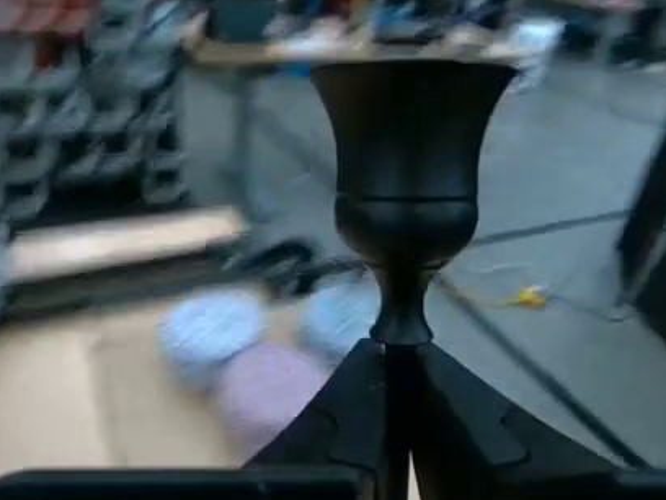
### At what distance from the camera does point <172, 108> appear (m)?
Approximately 2.32 m

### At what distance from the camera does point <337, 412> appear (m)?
Approximately 0.07 m

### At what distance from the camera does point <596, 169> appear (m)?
Approximately 3.63 m

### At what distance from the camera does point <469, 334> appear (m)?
Approximately 1.98 m

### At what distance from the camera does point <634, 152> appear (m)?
Approximately 3.98 m

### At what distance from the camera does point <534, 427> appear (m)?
Approximately 0.07 m

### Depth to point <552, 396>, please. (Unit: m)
Approximately 1.73 m

